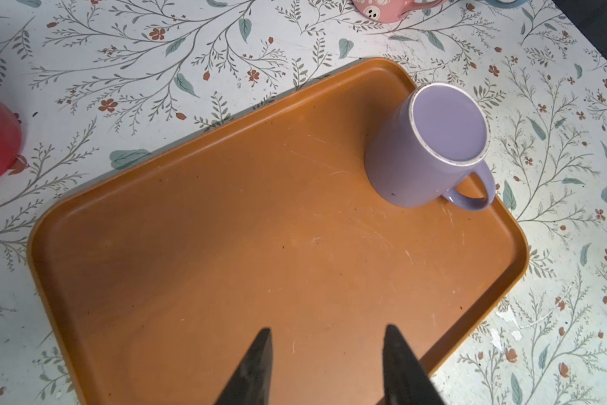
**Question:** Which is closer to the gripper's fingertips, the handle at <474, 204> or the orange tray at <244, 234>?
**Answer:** The orange tray

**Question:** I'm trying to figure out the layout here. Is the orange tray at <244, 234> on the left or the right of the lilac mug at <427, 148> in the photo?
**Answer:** Left

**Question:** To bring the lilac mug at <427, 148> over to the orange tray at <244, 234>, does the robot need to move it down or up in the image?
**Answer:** Down

